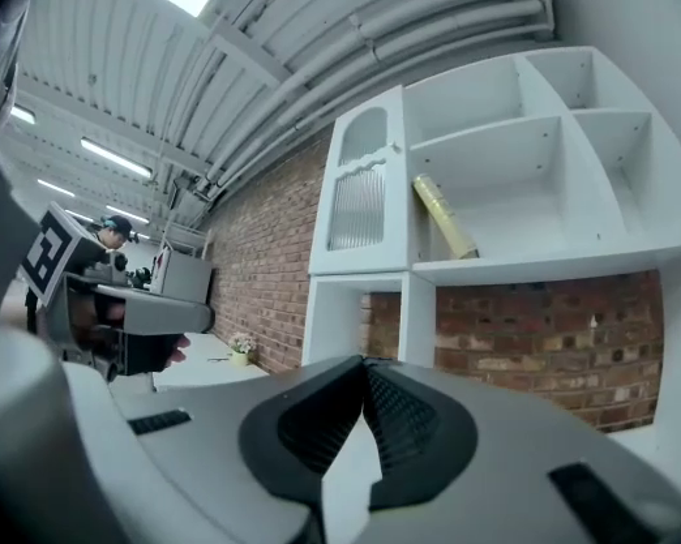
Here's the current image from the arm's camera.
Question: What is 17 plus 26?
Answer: 43

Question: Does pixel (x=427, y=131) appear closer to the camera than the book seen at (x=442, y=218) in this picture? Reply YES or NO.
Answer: NO

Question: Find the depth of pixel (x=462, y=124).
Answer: 55.9 cm

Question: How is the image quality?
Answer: It is fairly bright but a little soft, with wide-angle distortion.

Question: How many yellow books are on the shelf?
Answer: Just one

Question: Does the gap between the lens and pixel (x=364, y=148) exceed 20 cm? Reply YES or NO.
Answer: YES

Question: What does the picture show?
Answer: A gripper's-eye view of a room with a white shelving unit against a brick wall, a white table with a flower pot, and a person in a cap in the background.

